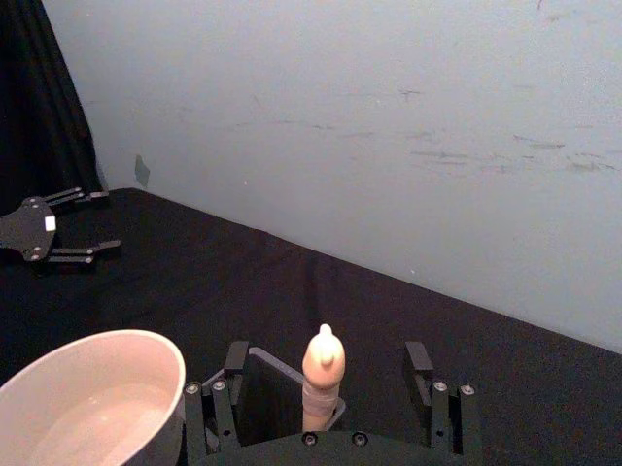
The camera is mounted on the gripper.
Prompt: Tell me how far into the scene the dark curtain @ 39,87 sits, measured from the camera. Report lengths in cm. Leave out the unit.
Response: 81.6

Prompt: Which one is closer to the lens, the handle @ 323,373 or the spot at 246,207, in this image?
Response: handle @ 323,373

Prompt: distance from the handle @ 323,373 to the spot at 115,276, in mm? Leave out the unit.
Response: 472

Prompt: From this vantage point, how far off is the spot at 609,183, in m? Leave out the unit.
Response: 0.306

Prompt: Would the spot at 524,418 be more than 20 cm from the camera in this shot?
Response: Yes.

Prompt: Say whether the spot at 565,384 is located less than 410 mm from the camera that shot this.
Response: Yes.

